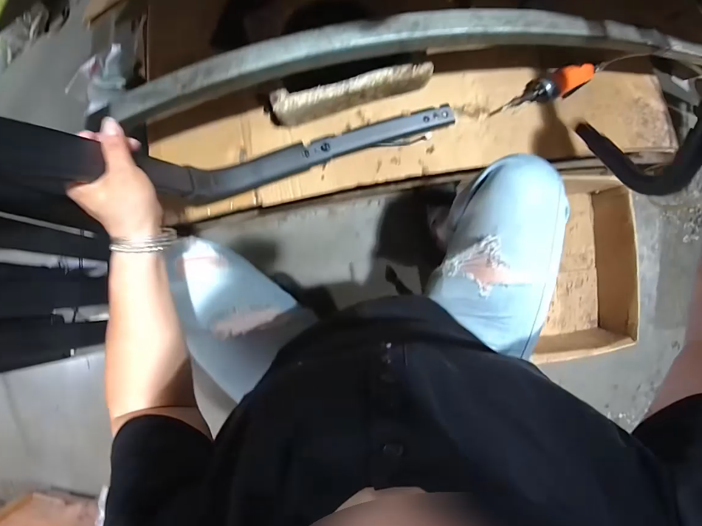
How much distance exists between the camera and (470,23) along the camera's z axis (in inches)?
15.37

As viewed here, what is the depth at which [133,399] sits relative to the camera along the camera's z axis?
0.916ft

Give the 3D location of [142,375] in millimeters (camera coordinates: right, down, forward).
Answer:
(-182, 98, 282)

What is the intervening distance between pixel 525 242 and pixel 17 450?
1693mm

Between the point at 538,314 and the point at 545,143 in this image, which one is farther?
the point at 545,143

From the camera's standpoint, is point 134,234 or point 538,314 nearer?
point 134,234

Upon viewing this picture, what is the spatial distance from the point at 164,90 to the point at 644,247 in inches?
45.12

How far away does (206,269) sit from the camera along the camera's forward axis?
1.589 ft

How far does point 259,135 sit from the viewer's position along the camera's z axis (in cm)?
57.2

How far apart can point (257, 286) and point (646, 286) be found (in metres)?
1.00

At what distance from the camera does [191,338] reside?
0.46 metres

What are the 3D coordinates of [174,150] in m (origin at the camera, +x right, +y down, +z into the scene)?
(-0.302, -0.199, 0.581)

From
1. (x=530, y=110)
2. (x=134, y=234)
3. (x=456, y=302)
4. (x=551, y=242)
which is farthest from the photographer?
(x=530, y=110)

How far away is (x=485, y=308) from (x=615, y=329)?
578mm

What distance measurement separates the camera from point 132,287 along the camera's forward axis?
0.938 feet

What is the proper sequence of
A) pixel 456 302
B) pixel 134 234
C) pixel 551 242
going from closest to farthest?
pixel 134 234, pixel 551 242, pixel 456 302

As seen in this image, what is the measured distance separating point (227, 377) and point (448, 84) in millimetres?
556

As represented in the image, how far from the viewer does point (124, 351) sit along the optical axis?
28.3 centimetres

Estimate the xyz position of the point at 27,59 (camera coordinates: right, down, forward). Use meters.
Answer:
(-1.250, -0.849, 0.901)

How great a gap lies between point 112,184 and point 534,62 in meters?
0.64

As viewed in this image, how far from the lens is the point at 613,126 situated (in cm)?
54.4

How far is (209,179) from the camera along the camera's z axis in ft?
1.67

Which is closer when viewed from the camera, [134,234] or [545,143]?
[134,234]
